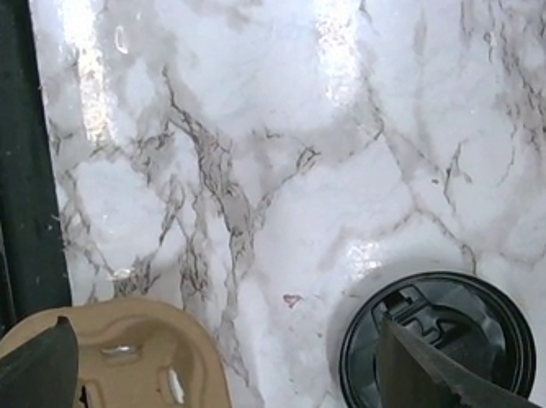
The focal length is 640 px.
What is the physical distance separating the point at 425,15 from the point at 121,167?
0.530ft

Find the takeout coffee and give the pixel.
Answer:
(440, 348)

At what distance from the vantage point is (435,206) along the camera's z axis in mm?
314

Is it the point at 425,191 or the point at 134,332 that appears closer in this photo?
the point at 134,332

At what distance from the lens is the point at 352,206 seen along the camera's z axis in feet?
1.030

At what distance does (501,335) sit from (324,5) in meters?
0.179

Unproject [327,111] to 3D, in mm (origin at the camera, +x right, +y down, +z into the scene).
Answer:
(26, -44, 313)

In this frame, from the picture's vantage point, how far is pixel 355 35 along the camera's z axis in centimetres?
31.2

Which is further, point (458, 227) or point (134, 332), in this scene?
point (458, 227)

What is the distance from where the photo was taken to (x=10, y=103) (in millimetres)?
314

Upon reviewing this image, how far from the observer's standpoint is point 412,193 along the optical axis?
1.031 ft

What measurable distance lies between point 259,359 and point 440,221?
0.112m

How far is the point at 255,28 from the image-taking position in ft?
1.022

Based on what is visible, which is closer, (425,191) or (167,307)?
(167,307)

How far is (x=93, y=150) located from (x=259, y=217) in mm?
86

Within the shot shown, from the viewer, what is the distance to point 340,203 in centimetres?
31.4

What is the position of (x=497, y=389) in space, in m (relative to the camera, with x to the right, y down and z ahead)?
(0.037, 0.030, 0.103)

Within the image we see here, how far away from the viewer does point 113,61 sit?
311 millimetres
